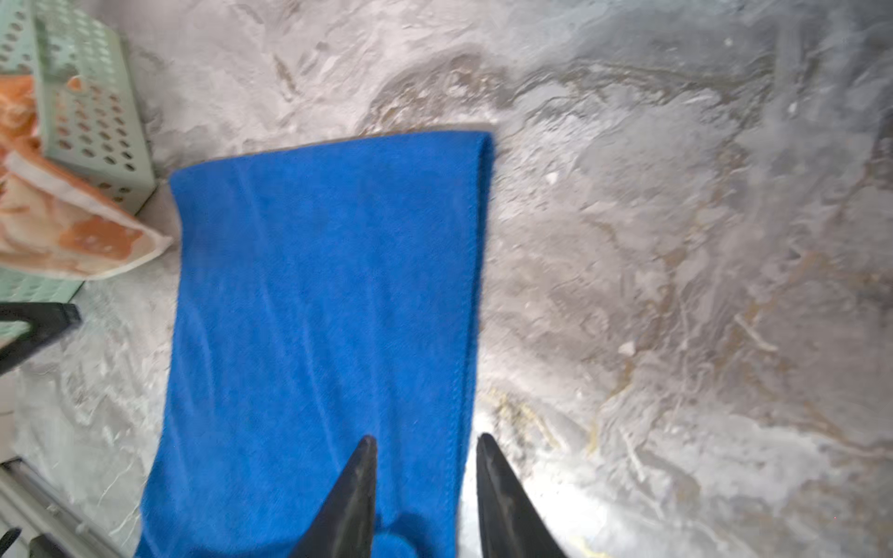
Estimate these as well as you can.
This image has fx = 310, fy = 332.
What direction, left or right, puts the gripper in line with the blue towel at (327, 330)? Left, no doubt.
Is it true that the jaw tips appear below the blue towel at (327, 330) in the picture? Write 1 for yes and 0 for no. 1.
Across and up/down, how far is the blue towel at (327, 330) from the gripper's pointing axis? Shift 6.6 cm left and 4.1 cm down.
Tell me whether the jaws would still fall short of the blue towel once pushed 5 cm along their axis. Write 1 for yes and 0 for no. 1
